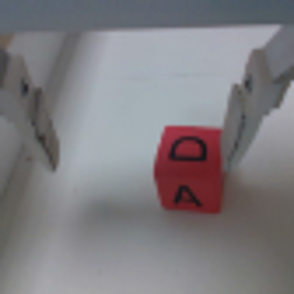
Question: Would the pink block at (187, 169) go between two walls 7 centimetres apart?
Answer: Yep.

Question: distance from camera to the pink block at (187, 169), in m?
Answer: The distance from the camera to the pink block at (187, 169) is 0.180 metres.

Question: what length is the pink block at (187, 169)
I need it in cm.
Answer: At full length, the pink block at (187, 169) measures close to 4.3 centimetres.

